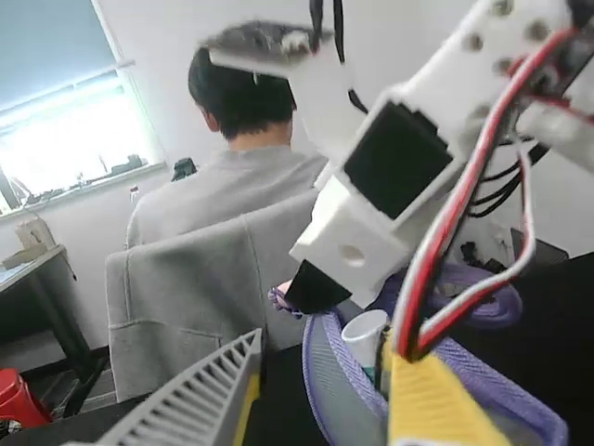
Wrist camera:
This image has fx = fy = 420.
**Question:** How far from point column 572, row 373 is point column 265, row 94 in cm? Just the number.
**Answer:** 59.5

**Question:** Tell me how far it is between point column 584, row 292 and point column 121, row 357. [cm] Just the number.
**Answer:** 63.9

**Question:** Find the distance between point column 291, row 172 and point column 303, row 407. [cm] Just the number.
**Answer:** 39.4

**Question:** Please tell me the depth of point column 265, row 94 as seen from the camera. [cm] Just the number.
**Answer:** 75.0

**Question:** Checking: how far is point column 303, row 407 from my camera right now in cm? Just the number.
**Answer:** 45.0

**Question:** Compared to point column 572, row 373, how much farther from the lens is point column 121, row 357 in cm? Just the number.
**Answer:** 27.7

